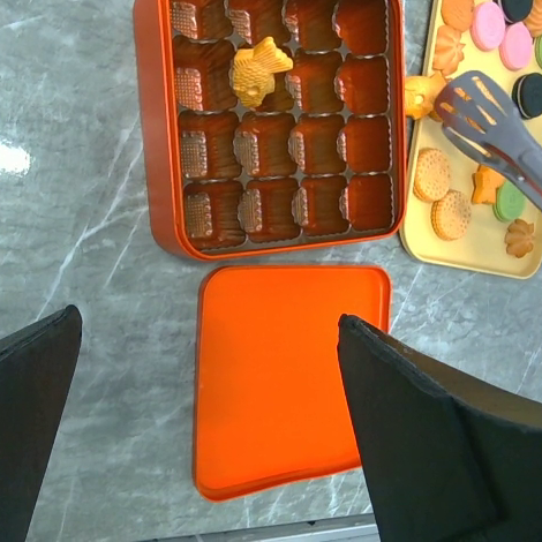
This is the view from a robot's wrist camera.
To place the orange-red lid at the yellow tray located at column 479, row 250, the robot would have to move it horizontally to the right in the image.
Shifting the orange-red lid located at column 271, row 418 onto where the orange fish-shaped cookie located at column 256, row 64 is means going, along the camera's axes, 18 mm left, 257 mm up and 84 mm back.
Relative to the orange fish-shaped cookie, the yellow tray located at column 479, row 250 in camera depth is farther.
